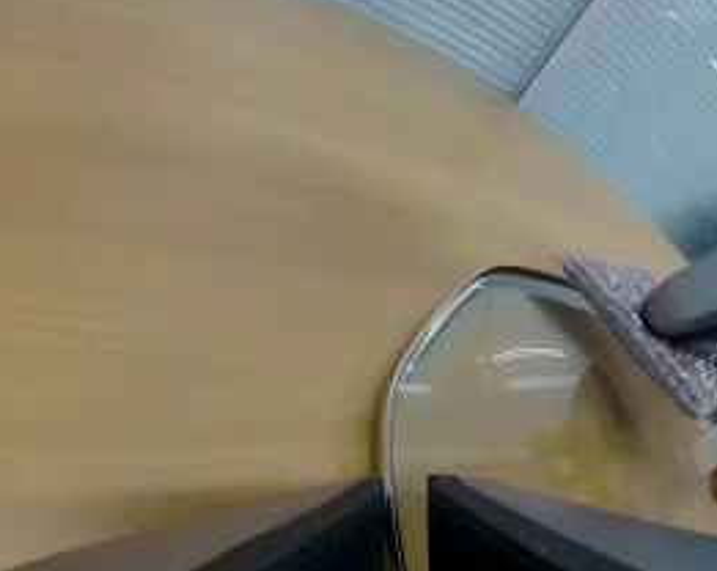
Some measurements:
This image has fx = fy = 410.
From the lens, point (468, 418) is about 15.1 centimetres away.
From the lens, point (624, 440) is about 17.6 centimetres away.
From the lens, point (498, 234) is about 26.7 centimetres away.
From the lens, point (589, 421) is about 17.3 centimetres away.
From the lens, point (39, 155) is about 14.2 centimetres away.
